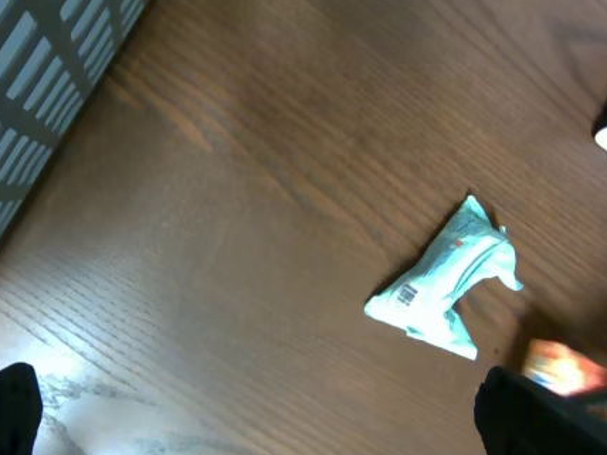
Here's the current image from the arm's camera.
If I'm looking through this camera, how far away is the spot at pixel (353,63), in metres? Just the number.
0.373
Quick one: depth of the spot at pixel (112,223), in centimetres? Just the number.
32.5
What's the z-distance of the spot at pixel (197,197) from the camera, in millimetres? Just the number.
341
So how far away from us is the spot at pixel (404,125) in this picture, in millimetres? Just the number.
385
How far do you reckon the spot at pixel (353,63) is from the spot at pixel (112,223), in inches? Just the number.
8.9
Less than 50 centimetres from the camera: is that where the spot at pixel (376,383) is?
Yes
